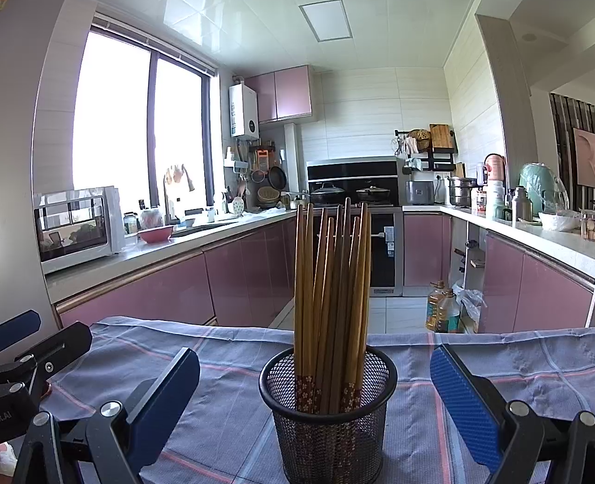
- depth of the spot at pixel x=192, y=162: 225.7 centimetres
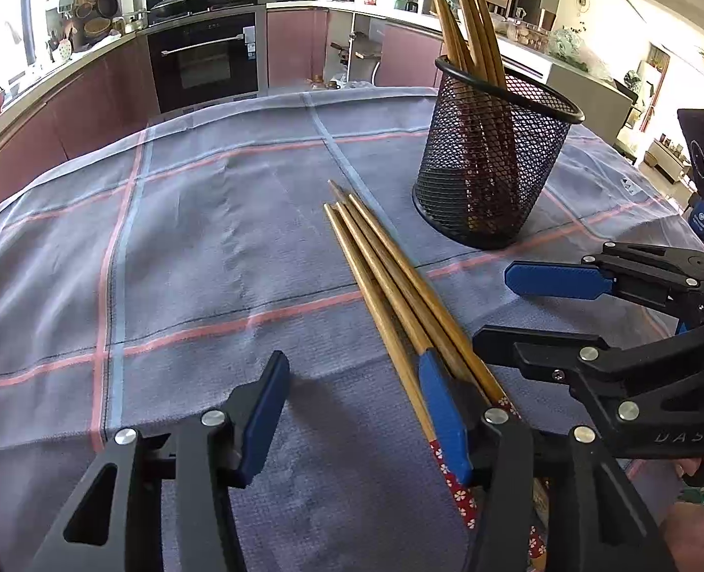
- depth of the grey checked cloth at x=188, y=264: 15.3 centimetres
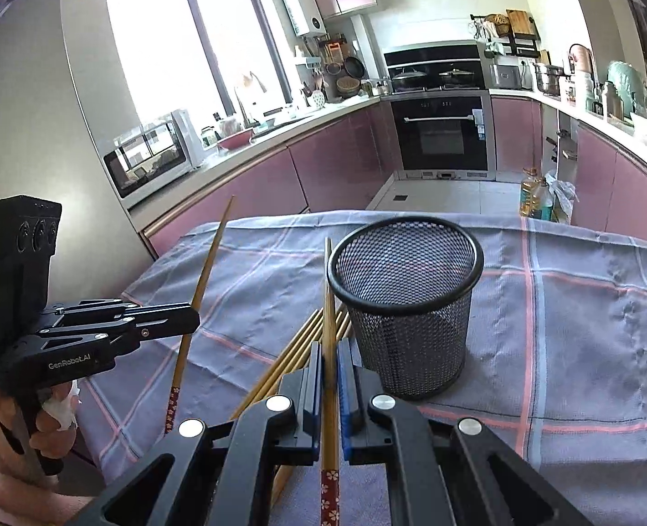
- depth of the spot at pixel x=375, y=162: 206.0 centimetres
